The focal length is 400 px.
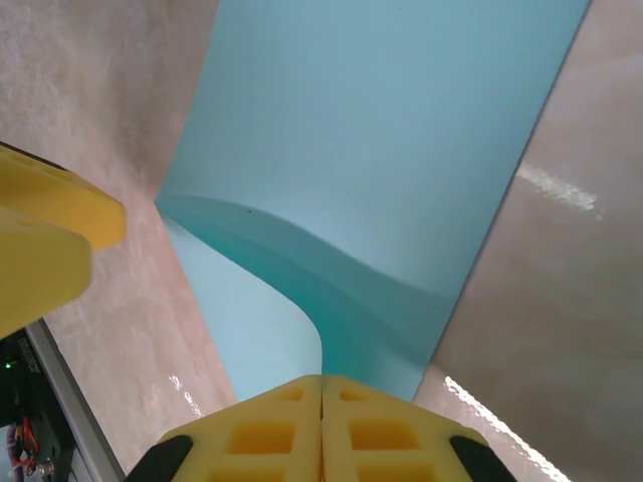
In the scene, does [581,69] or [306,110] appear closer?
[581,69]

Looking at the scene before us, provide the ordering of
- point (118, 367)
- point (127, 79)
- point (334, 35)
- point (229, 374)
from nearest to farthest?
point (334, 35), point (229, 374), point (127, 79), point (118, 367)

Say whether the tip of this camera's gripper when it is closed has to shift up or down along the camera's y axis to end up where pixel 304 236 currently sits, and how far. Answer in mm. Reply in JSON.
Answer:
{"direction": "up", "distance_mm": 38}

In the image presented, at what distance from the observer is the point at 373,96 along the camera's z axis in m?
0.110

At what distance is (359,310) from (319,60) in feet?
0.253

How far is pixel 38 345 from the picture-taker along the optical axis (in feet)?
1.060

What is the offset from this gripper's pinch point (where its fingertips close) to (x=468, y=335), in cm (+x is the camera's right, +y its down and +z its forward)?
(3.6, -1.3, 0.5)

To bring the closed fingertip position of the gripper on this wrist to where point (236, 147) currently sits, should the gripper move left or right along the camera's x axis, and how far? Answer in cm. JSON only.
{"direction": "left", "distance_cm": 3.3}

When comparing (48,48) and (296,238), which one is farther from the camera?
(48,48)

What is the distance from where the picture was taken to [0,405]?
330 millimetres

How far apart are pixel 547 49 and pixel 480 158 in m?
0.025

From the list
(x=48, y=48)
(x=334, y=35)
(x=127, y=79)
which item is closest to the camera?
(x=334, y=35)

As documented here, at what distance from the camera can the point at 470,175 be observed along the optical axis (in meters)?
0.095

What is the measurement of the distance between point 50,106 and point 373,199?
0.272 meters

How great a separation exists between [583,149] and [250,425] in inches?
3.35

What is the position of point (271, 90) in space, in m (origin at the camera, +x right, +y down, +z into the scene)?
(-0.017, -0.053, 0.135)

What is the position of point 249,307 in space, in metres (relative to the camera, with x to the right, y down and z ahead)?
(-0.027, 0.024, 0.150)

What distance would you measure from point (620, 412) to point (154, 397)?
201 mm

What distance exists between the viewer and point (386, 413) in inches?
2.79

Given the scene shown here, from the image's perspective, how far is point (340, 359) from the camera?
12.2cm

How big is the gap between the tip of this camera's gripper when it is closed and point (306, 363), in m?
0.039

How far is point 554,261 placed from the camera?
0.086 metres

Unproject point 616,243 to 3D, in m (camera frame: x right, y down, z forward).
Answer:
(0.059, 0.000, 0.078)

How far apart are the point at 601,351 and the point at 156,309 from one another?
0.184 meters

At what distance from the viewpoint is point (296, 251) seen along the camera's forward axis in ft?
0.431

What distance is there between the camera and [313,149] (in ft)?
0.411

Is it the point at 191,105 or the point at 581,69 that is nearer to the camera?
the point at 581,69
